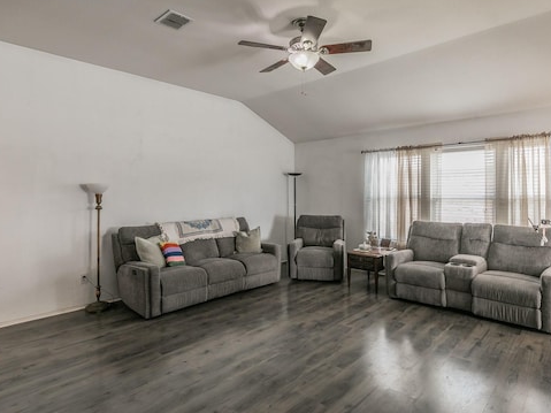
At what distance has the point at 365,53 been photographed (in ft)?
12.1

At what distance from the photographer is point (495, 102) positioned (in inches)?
164

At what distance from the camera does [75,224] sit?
422 centimetres

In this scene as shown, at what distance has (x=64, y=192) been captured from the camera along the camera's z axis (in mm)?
4140

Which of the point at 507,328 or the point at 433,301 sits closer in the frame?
the point at 507,328

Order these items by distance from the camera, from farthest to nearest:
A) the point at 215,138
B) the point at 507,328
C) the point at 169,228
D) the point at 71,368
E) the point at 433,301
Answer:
the point at 215,138 → the point at 169,228 → the point at 433,301 → the point at 507,328 → the point at 71,368

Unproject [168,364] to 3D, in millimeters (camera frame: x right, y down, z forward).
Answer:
(-848, 1260, 2847)

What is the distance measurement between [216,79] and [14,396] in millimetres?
3921

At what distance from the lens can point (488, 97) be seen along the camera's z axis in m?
4.10

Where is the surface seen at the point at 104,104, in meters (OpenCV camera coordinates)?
(-2.13, -1.28, 4.41)

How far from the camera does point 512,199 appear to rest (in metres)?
4.27

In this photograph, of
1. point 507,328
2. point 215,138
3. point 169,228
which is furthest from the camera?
point 215,138

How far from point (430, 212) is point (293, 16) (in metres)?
3.51

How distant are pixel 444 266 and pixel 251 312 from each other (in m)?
2.36

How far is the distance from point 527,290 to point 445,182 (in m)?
2.05

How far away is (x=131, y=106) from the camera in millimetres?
4651

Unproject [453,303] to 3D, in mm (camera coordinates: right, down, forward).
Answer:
(2044, 1103, 3834)

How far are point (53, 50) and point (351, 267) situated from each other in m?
4.52

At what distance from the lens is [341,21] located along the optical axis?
118 inches

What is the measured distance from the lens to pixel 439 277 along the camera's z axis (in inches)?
154

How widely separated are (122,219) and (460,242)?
4420mm

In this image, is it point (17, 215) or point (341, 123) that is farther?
point (341, 123)

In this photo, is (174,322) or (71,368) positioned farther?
(174,322)
